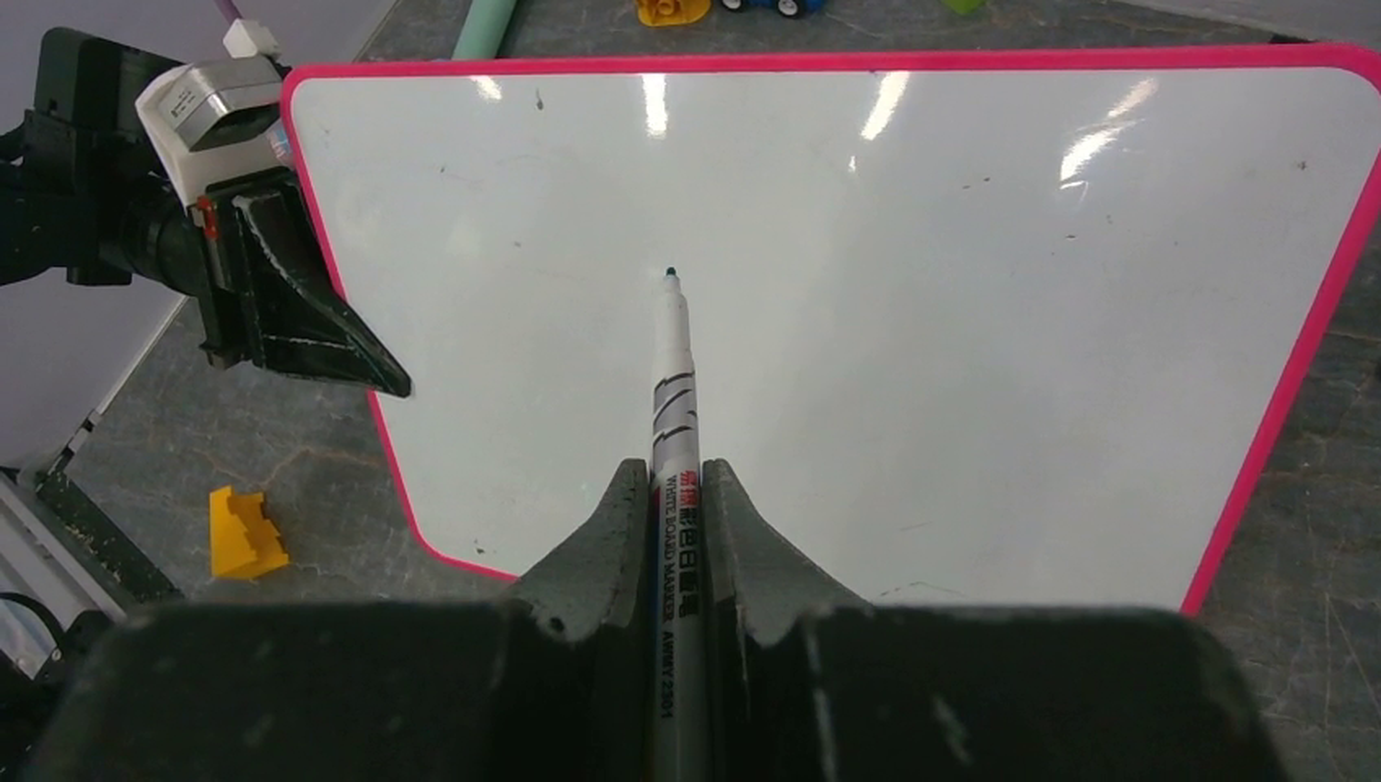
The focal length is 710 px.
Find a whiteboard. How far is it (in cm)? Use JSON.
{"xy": [1008, 251], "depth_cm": 23.1}
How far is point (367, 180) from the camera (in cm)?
32.4
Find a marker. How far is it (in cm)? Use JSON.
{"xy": [678, 585], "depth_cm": 10.5}
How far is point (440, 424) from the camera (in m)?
0.382
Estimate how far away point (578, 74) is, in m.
0.259
